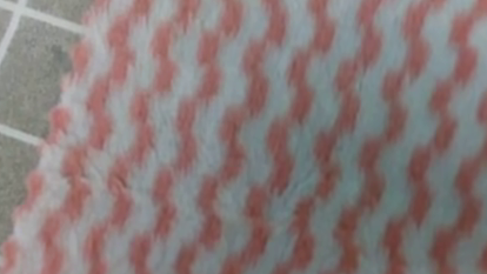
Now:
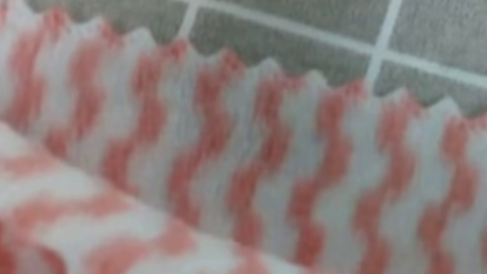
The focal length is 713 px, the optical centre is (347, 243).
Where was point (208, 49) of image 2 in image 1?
out of view
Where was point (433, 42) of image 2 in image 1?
out of view
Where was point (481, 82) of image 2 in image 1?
out of view
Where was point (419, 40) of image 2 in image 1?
out of view
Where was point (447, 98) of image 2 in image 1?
out of view
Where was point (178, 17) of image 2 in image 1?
out of view
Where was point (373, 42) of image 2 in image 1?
out of view
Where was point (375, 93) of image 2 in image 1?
out of view
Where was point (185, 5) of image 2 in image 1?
out of view
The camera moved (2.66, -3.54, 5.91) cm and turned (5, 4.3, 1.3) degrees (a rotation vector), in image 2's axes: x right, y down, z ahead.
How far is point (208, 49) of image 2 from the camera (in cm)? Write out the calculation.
Same point in image 1: out of view, so can't triangulate
Estimated depth ≈ 16.5 cm
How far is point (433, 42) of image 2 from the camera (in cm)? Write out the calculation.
Same point in image 1: out of view, so can't triangulate
Estimated depth ≈ 16.3 cm
